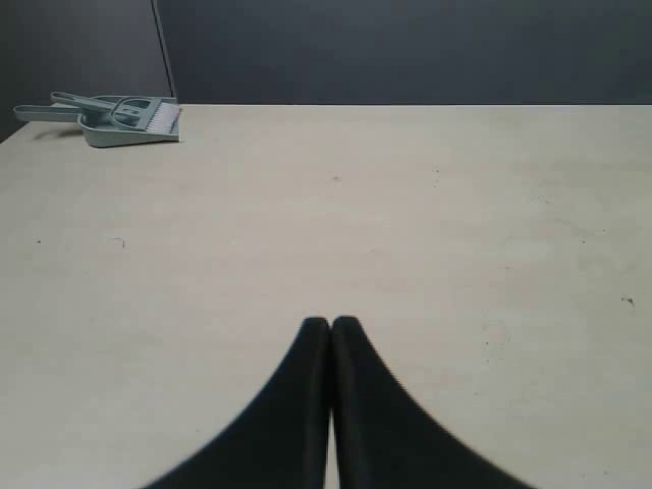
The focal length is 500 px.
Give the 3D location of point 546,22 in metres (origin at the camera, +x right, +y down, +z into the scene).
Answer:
(0.344, -0.308, 0.784)

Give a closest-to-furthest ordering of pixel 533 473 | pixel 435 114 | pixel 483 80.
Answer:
pixel 533 473, pixel 435 114, pixel 483 80

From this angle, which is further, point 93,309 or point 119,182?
point 119,182

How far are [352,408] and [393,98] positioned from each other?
82.5cm

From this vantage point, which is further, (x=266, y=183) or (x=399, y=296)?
(x=266, y=183)

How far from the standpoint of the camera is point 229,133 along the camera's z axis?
598 mm

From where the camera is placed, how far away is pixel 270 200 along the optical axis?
1.556ft

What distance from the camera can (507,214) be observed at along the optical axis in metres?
0.45

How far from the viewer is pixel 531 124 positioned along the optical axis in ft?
1.98

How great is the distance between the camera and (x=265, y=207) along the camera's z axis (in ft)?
1.52

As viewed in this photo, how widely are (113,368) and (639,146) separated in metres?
0.56

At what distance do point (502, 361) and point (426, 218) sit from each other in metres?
0.16

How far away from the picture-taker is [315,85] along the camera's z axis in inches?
33.64

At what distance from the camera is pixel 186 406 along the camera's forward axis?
0.29 metres

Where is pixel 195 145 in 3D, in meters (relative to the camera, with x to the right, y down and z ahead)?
(-0.147, -0.088, 0.574)

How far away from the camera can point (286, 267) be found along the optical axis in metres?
0.39

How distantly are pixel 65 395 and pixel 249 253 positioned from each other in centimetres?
16.2
